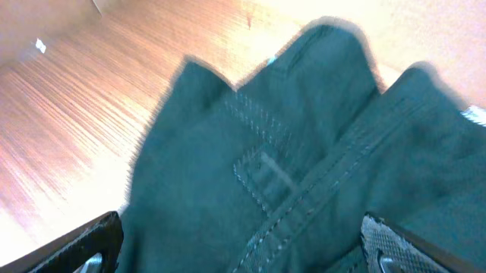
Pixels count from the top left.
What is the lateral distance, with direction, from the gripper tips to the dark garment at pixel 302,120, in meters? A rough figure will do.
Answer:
Probably 0.03 m to the right.
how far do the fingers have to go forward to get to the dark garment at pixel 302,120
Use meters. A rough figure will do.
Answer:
Something like 0.05 m.
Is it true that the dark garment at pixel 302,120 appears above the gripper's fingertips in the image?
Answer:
Yes.
